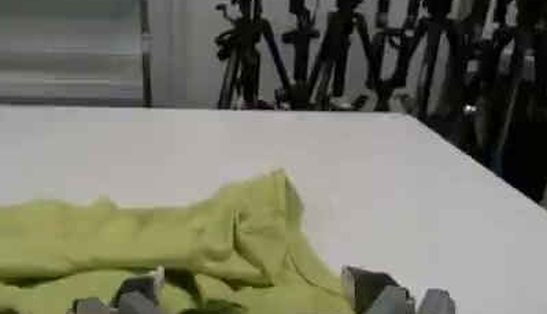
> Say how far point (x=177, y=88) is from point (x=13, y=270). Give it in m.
1.42 m.
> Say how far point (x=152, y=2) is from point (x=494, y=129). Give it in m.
1.09 m.
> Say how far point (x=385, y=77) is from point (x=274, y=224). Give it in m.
1.27 m.
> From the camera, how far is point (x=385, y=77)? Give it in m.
1.52 m.
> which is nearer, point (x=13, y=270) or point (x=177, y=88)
Point (x=13, y=270).
